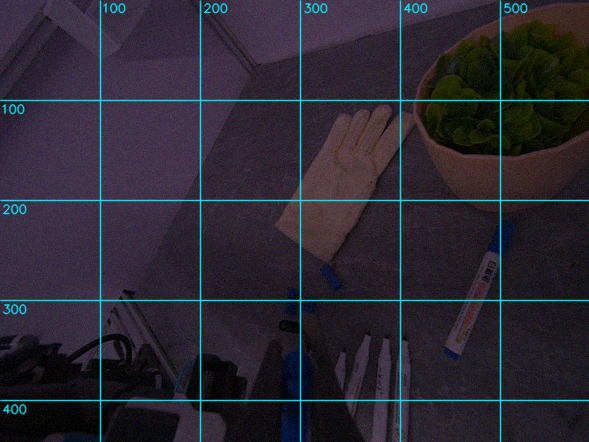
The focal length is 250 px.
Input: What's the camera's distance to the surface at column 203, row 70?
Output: That's 0.689 meters.
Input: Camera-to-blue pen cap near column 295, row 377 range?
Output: About 0.076 meters from the camera.
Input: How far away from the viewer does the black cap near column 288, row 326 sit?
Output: The depth is 0.332 meters.
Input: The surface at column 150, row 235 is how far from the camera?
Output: Roughly 0.681 meters.
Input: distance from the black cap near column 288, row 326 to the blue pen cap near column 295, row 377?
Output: Just about 0.270 meters.
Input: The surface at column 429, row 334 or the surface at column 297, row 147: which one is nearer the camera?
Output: The surface at column 429, row 334 is closer.
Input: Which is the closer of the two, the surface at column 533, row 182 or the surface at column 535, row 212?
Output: That's the surface at column 533, row 182.
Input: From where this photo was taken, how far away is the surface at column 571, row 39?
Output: 0.192 meters.
